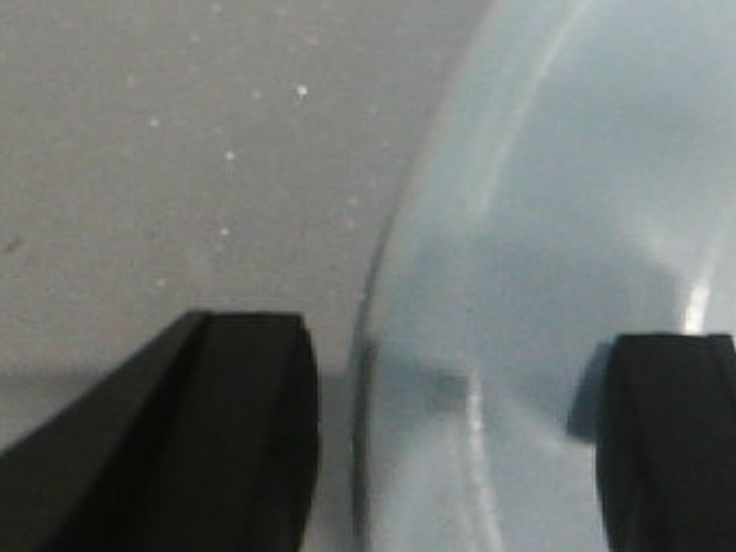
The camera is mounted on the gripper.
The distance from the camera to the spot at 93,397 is 98 millimetres.
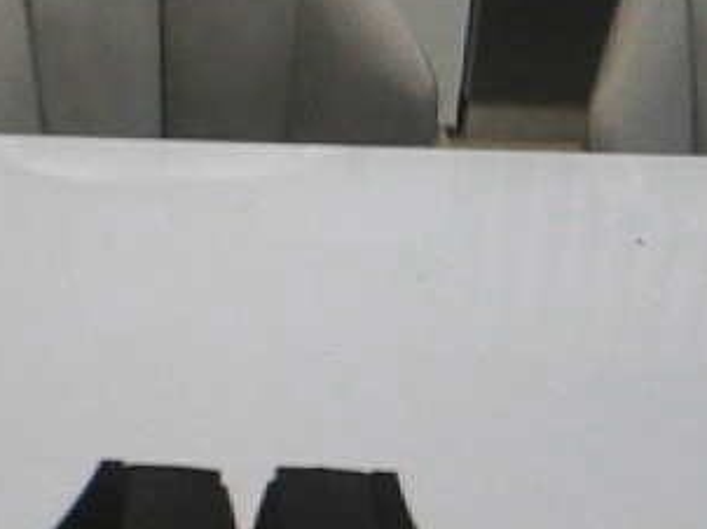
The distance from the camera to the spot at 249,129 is 1160 millimetres.
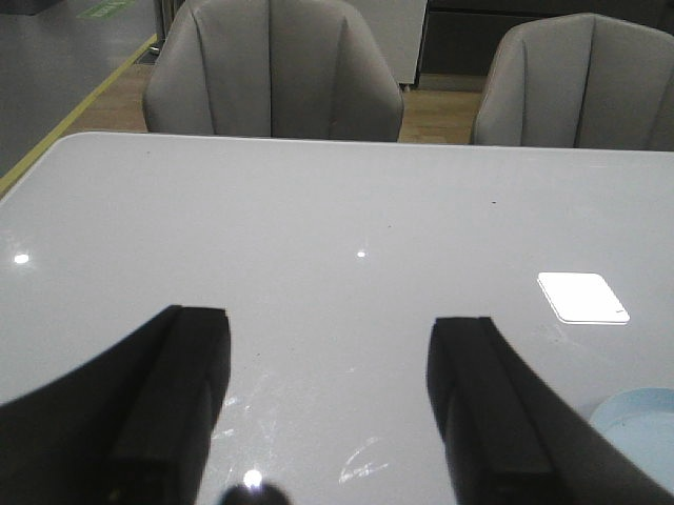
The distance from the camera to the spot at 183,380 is 88 millimetres.
